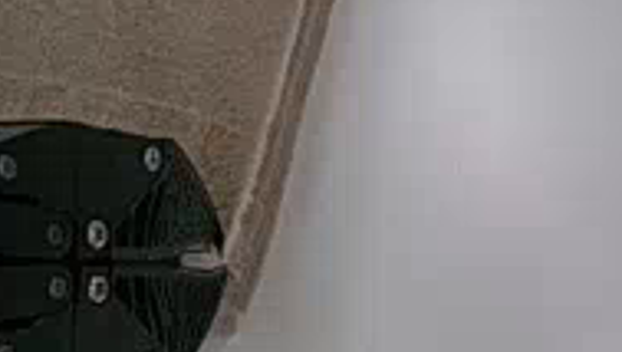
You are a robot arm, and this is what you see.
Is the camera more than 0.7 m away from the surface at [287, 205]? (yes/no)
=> no
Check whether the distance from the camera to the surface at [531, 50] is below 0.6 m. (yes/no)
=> yes
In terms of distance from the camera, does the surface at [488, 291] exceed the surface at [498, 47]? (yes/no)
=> no
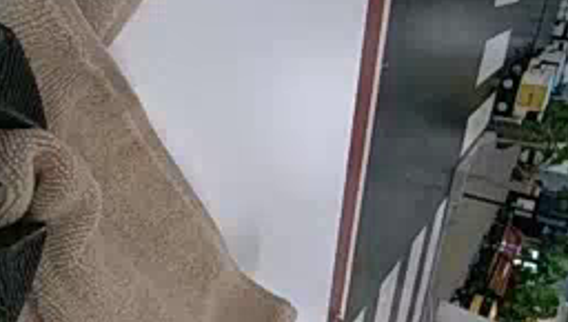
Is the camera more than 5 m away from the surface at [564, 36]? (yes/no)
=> yes
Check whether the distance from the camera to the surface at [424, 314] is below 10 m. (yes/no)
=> yes
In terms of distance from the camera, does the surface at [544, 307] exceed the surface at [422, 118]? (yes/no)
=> yes
